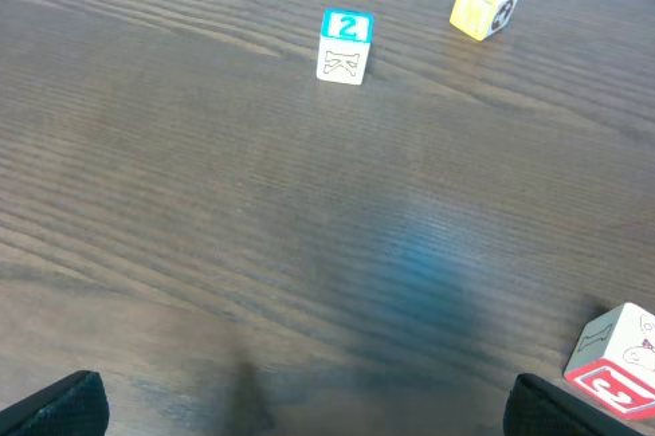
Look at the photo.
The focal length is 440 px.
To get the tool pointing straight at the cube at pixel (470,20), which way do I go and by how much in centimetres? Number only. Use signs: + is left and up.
(-11.7, 7.8)
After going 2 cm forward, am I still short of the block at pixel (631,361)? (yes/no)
Yes.
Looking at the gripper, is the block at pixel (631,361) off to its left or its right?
right
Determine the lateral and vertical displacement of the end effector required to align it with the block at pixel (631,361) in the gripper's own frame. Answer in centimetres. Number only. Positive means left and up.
(-12.5, -4.1)
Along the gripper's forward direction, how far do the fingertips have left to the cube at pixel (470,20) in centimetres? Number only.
27.1
